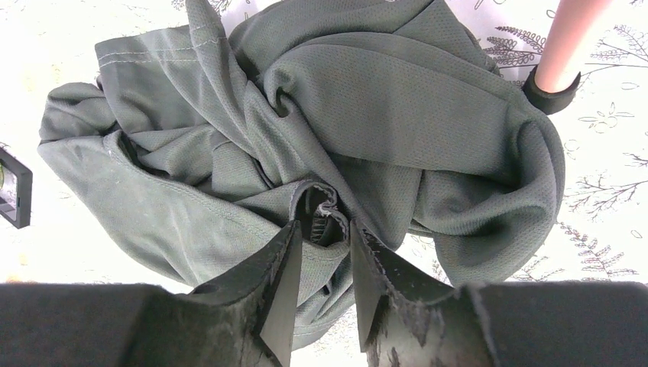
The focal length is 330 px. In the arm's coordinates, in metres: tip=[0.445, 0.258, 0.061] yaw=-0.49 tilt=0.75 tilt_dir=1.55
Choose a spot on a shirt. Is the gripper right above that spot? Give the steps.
Shirt: pixel (381, 99)
Going straight down, the gripper lands at: (331, 223)
Gap right in the picture ≈ 0.022 m
Gap up in the picture ≈ 0.056 m
Picture right, in the arm's axes = (cos(yaw), sin(yaw)) = (cos(-0.49), sin(-0.49)) = (0.882, -0.471)
Picture up, in the arm's axes = (-sin(yaw), cos(yaw)) = (0.471, 0.882)
Move = gap right × picture right + gap up × picture up = 0.022 × (0.882, -0.471) + 0.056 × (0.471, 0.882) = (0.046, 0.039) m
Target = tip + move = (0.445, 0.258) + (0.046, 0.039) = (0.491, 0.297) m
Distance to move = √(0.046² + 0.039²) = 0.060 m
Lined up (within 0.02 m)? 0.060 ≥ 0.02, so no
